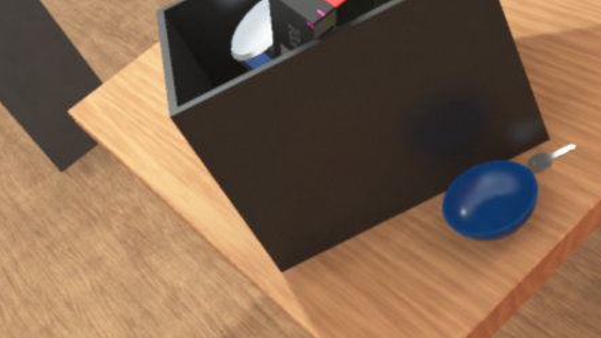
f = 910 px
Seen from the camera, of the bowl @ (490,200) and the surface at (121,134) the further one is the surface at (121,134).
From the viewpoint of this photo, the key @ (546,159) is 86.6 centimetres away.
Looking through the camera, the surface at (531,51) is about 99.4 centimetres away.
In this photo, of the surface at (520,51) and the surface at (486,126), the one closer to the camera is the surface at (486,126).
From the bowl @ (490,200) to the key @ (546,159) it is 6.9 centimetres.
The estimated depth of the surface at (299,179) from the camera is 85.7 centimetres.
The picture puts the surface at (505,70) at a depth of 82.6 centimetres.
